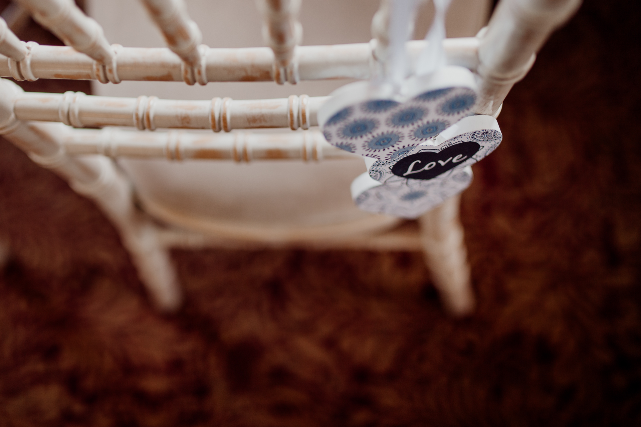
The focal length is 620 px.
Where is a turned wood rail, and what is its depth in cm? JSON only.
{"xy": [169, 112], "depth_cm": 45.0}
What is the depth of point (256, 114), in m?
0.437
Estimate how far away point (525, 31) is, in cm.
35.3
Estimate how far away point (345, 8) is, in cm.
58.0
